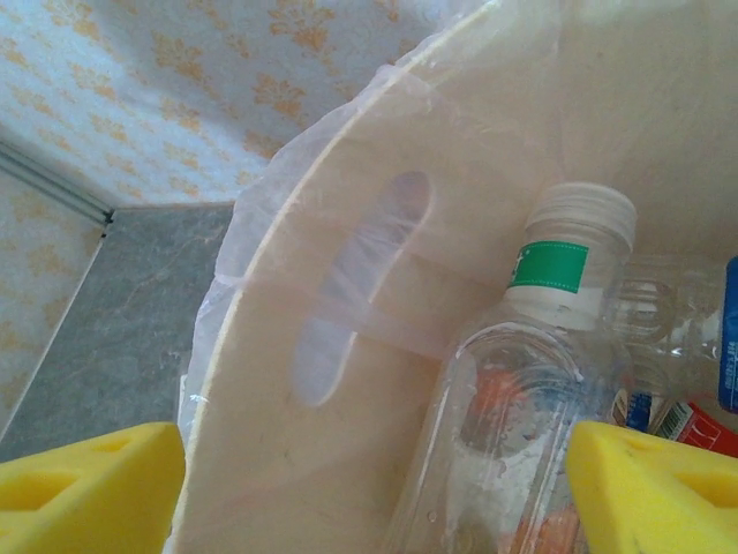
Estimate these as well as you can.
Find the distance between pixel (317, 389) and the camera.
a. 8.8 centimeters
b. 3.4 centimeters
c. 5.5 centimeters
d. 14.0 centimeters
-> d
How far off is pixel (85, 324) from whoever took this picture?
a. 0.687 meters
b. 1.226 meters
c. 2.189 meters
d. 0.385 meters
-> a
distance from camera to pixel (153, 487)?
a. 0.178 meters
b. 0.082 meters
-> b
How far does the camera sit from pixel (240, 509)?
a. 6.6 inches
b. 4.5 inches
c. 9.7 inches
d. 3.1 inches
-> b
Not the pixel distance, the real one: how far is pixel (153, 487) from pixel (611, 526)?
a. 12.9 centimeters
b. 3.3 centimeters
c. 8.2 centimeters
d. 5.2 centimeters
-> c
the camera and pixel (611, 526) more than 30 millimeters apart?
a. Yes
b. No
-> a
